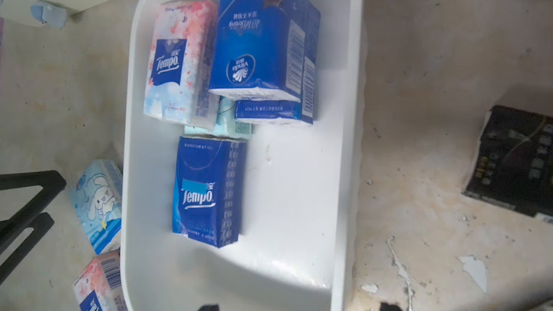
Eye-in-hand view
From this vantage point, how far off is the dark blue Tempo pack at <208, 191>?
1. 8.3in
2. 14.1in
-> 1
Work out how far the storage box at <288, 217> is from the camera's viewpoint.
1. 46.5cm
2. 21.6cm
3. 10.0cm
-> 2
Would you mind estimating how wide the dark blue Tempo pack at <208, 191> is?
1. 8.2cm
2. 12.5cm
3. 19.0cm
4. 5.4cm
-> 4
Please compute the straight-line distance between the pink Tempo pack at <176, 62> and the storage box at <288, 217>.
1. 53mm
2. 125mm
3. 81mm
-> 2
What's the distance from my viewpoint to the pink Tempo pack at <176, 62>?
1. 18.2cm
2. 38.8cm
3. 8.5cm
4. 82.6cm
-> 1
